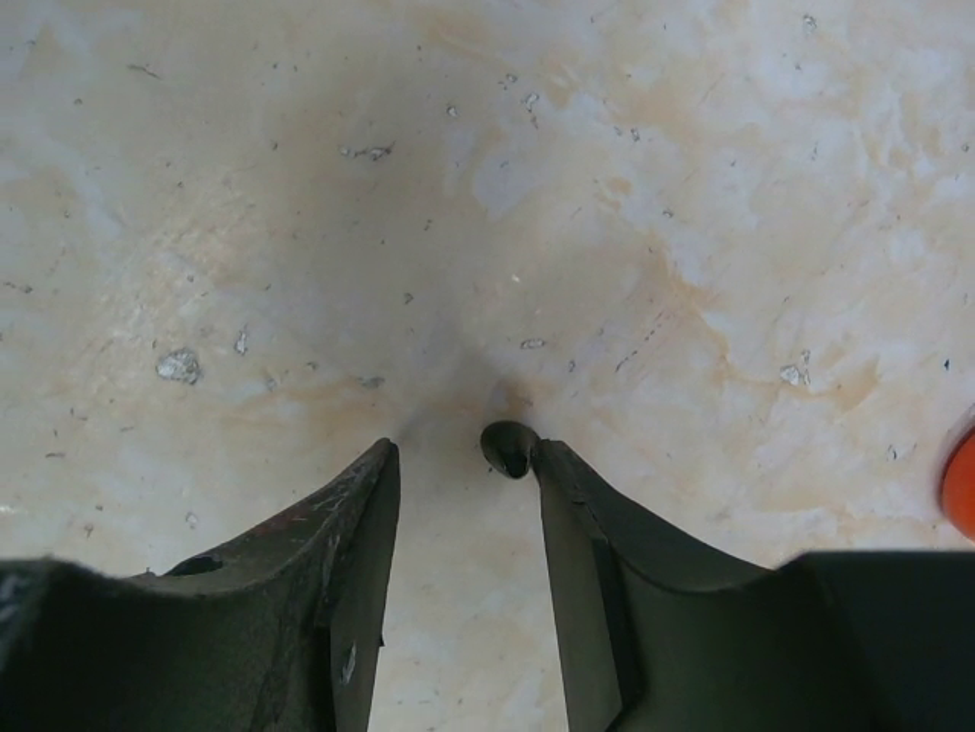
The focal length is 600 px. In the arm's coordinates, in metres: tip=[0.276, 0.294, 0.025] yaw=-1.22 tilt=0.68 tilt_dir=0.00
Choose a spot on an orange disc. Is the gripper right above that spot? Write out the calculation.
Orange disc: pixel (960, 473)
Spot straight below the gripper: (462, 437)
Gap right in the image ~ 0.176 m
Gap up in the image ~ -0.026 m
Image right, in the arm's axes = (cos(yaw), sin(yaw)) = (cos(-1.22), sin(-1.22)) = (0.344, -0.939)
Image up, in the arm's axes = (-sin(yaw), cos(yaw)) = (0.939, 0.344)
Move = gap right * image right + gap up * image up = 0.176 * (0.344, -0.939) + (-0.026) * (0.939, 0.344) = (0.036, -0.174) m
Target = tip + move = (0.276, 0.294) + (0.036, -0.174) = (0.312, 0.120) m
Distance to move = sqrt(0.036**2 + (-0.174)**2) = 0.178 m
Lined up (within 0.02 m)? 0.178 >= 0.02, so no
